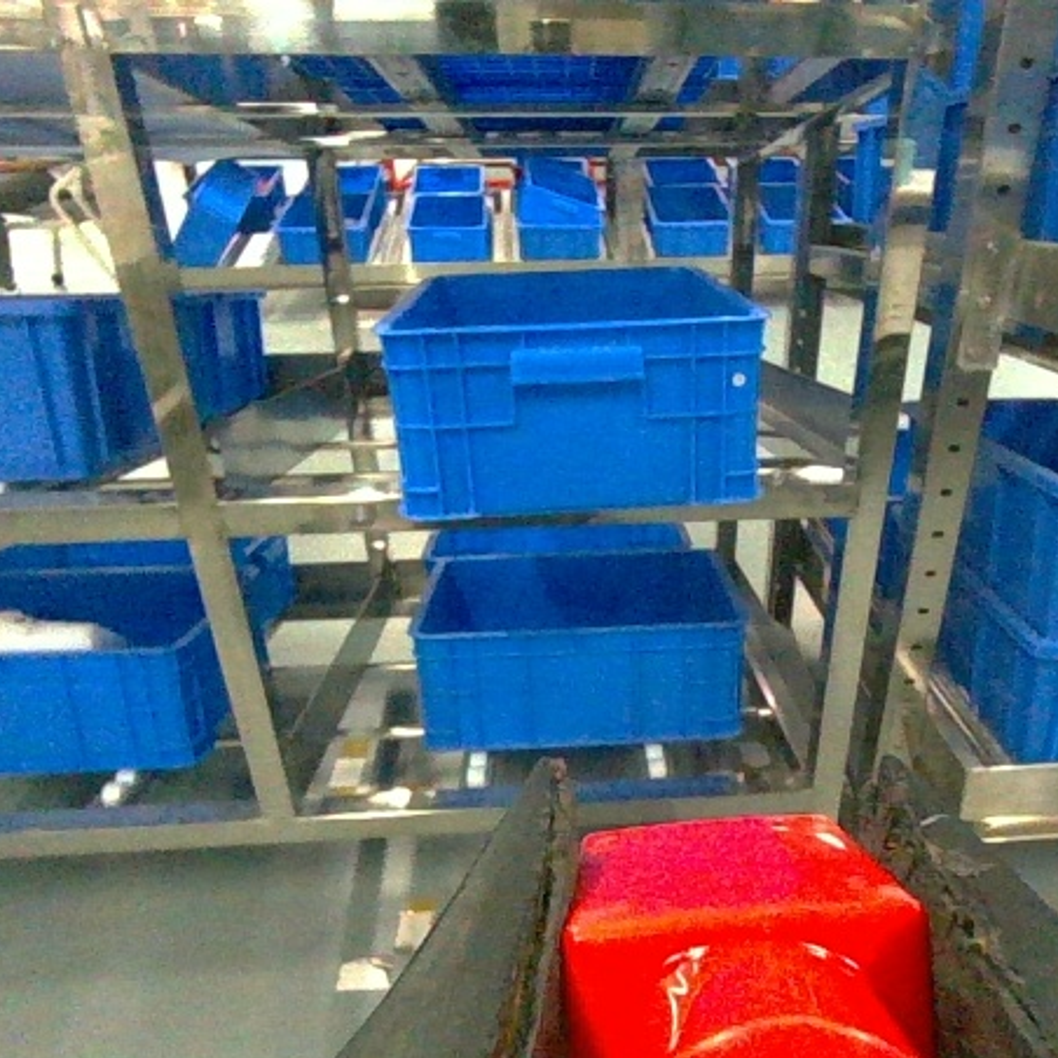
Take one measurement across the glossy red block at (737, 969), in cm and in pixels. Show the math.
Physical size ≈ 3.1 cm
Edge pixels: (562, 969), (930, 969)
Apparent size = 930 - 562 = 368 px
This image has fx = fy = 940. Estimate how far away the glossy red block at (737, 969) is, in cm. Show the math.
Depth = focal length * physical size / apparent size = 940 * 3.1 / 368 = 7.9 cm
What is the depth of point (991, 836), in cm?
107.2
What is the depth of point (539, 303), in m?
1.107
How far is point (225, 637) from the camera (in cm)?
96.9
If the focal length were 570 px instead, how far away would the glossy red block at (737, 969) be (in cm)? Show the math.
Depth = focal length * physical size / apparent size = 570 * 3.1 / 368 = 4.8 cm
